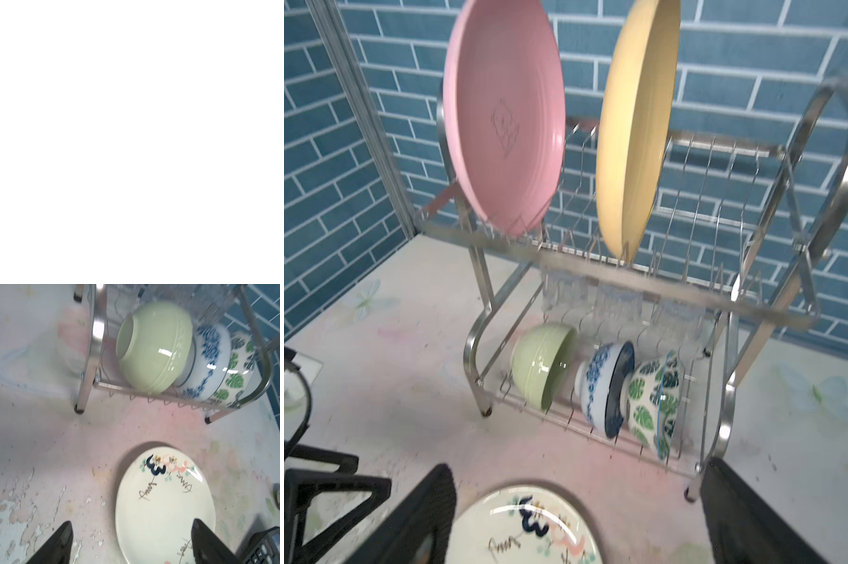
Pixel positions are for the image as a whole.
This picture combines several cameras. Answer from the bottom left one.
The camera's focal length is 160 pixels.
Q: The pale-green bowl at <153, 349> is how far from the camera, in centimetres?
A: Somewhere near 19.0 centimetres.
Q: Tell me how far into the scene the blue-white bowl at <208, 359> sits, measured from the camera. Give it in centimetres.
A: It's about 23.0 centimetres away.
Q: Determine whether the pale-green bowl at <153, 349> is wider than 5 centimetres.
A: yep
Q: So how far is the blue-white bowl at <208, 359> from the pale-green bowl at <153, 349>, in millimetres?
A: I'd say 93 millimetres.
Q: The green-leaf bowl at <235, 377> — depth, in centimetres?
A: It's roughly 26.2 centimetres from the lens.
